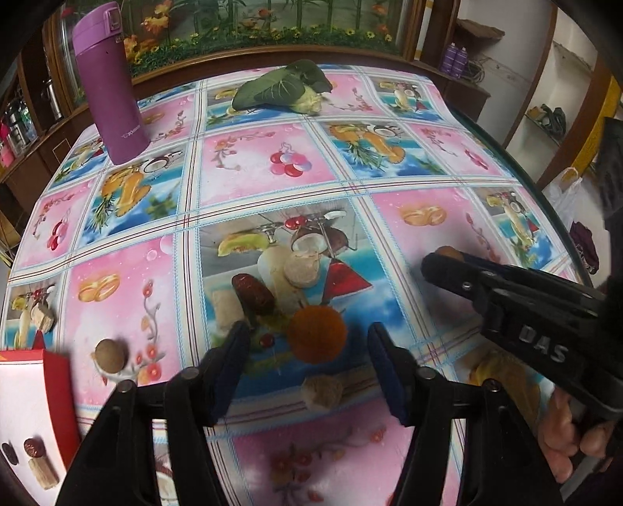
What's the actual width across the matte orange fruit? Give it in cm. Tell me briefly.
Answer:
3.0 centimetres
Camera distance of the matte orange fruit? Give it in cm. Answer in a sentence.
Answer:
I'd say 11.5 centimetres.
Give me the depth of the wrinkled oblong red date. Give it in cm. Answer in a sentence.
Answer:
The wrinkled oblong red date sits about 14.6 centimetres away.
